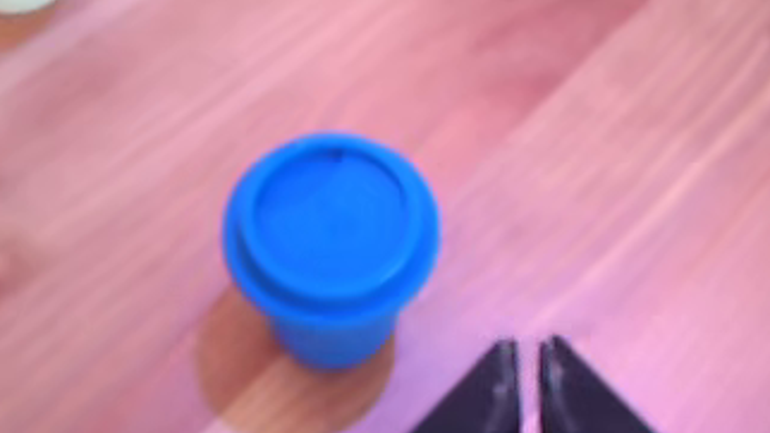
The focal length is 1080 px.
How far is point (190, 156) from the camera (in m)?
0.230
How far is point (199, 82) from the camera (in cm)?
24.0
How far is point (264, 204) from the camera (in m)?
0.182
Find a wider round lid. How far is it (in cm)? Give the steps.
Pixel: (328, 218)
Endpoints: (228, 224), (436, 224)
Size in the image = 436 − 228 = 208 px
Actual size ≈ 3.5 cm
Distance from the camera = focal length × actual size ÷ size in the image = 1080 × 3.5 ÷ 208 = 18.2 cm
